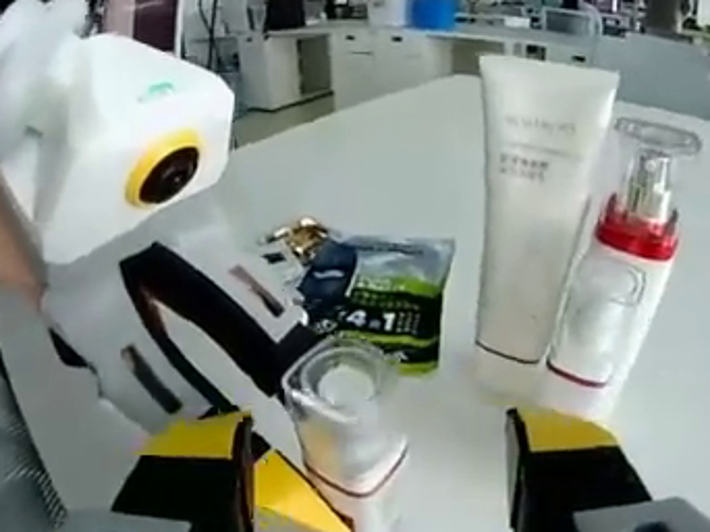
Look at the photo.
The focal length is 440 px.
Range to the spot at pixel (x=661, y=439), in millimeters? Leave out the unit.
193
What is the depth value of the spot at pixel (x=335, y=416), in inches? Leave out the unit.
4.2
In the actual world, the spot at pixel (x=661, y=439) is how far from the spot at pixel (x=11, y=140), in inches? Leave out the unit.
12.6
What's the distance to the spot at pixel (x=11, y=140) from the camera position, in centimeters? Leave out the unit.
9.1
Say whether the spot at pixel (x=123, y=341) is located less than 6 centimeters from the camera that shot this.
no
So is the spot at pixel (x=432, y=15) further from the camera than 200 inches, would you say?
no
